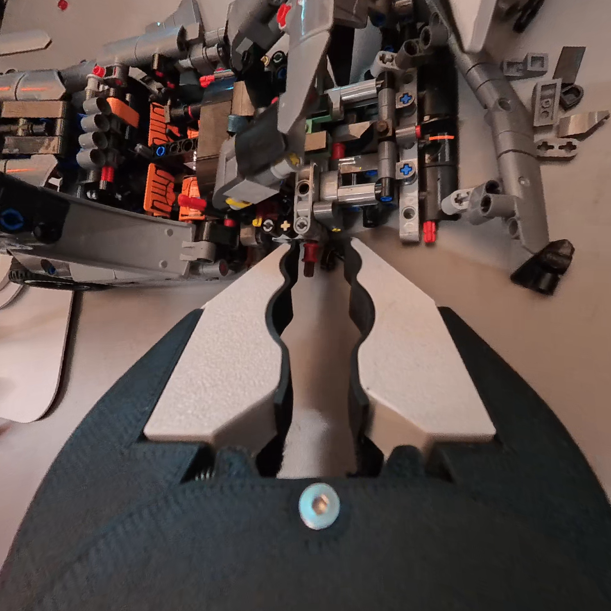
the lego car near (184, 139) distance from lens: 165 millimeters
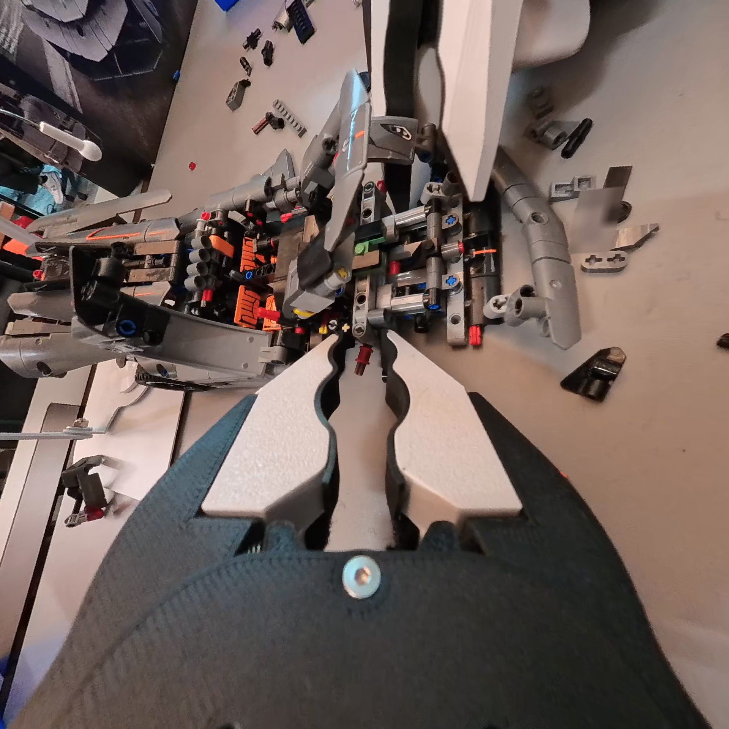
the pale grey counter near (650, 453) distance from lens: 107 millimeters
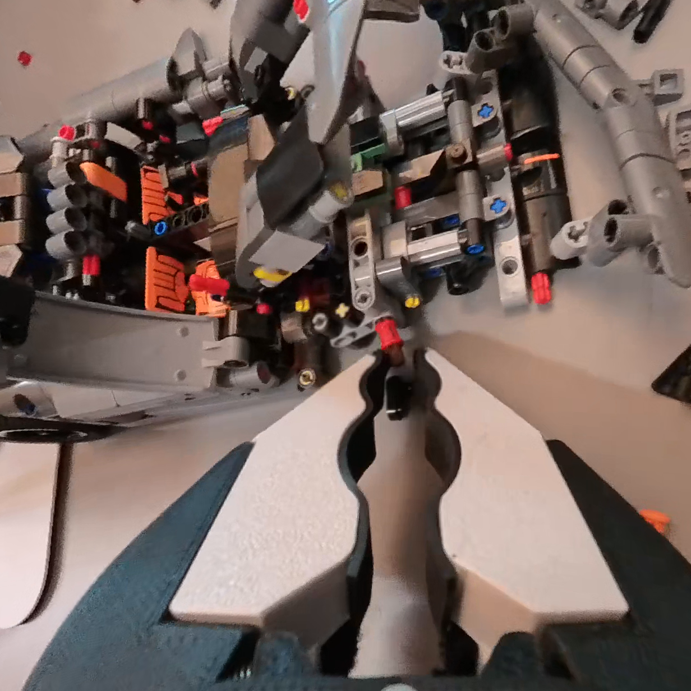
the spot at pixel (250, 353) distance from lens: 144 millimeters
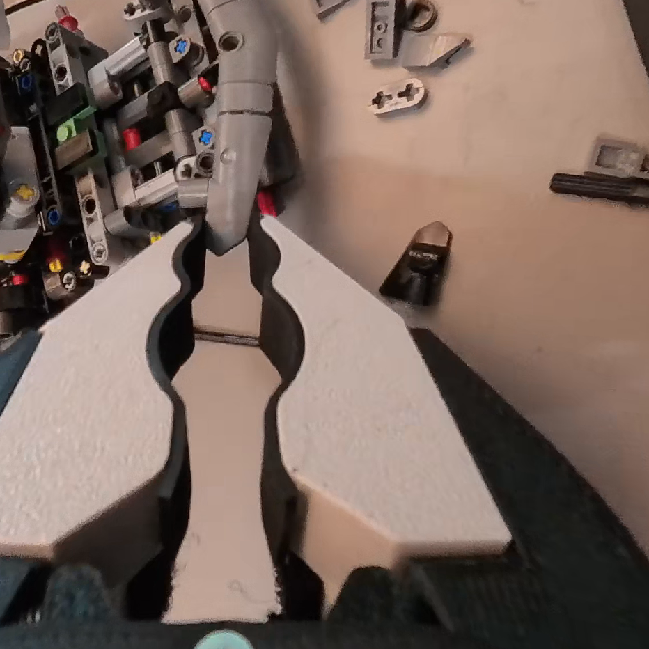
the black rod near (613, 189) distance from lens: 135 millimeters
